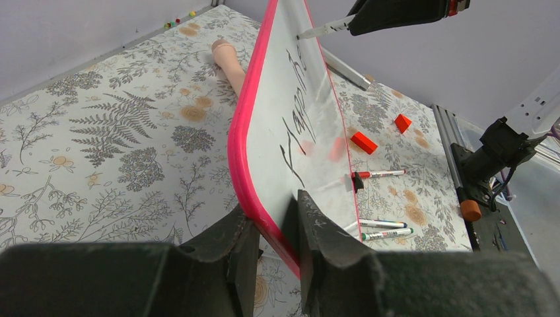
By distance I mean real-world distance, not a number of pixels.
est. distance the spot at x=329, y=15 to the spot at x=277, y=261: 71.4 cm
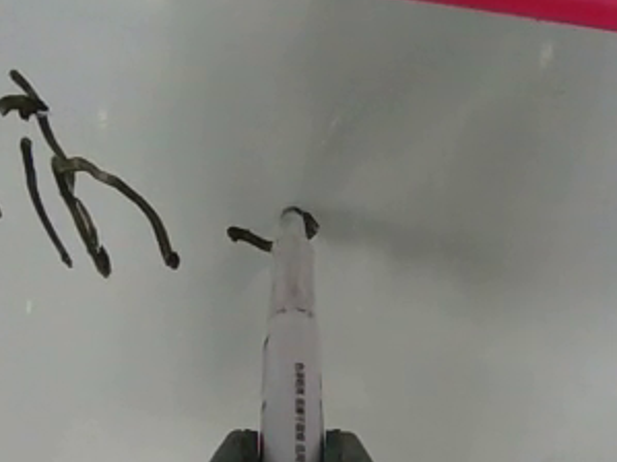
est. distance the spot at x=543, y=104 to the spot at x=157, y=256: 8.4 cm
